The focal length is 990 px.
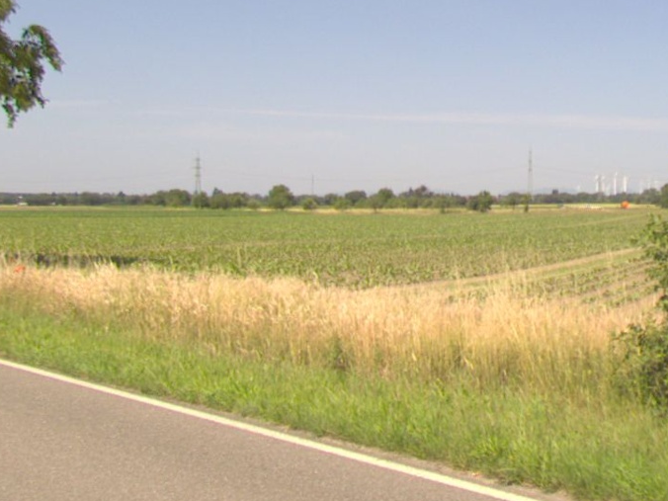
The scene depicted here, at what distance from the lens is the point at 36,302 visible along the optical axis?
1420 centimetres

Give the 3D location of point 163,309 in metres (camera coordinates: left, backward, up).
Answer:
(1.89, -11.82, -0.64)

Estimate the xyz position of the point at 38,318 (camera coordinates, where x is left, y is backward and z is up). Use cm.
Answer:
(380, -1377, -83)

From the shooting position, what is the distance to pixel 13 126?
2824cm

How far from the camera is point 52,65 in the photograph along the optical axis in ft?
102

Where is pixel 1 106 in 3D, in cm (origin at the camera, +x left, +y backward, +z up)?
(964, -3064, 422)

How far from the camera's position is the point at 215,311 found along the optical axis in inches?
439

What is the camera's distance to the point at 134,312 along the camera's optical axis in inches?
483

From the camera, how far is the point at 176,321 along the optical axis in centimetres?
1150

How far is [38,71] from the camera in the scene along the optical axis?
3097 cm

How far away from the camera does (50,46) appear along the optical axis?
3126cm

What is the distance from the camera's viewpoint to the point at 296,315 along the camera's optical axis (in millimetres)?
9851
